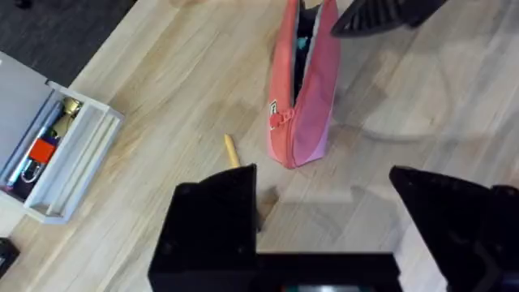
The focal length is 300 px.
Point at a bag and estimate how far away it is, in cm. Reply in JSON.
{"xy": [293, 109], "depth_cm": 33.2}
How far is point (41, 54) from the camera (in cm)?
163.1
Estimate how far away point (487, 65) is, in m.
0.407
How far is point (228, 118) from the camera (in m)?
0.446
